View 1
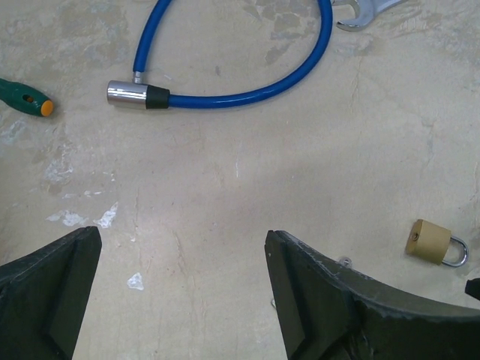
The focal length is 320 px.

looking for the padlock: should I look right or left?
Right.
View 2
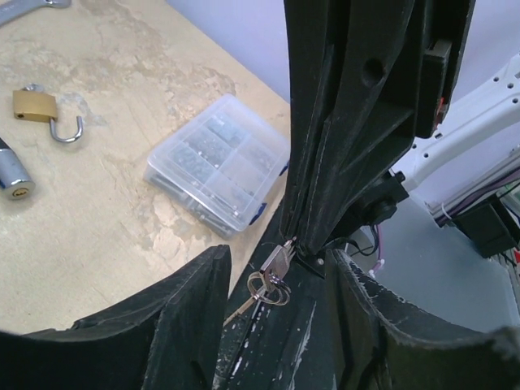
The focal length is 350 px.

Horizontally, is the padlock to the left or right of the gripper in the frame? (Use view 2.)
Left.
